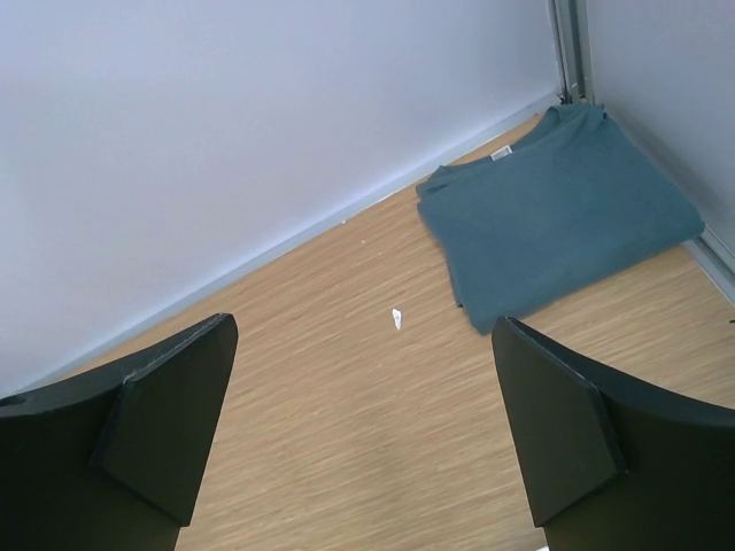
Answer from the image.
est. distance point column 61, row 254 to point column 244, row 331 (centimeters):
28.2
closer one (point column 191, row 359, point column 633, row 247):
point column 191, row 359
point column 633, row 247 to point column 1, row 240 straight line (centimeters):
76.5
